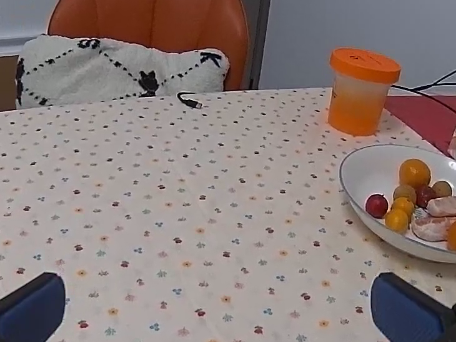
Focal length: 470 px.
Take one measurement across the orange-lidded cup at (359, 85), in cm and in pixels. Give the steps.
Actual span ≈ 12.2 cm
Endpoints: (348, 133), (368, 51)
Span in the image = sqrt((368 - 348)^2 + (133 - 51)^2) = 84 px
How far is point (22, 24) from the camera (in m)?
1.633
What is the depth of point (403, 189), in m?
0.476
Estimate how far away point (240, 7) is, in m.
1.035
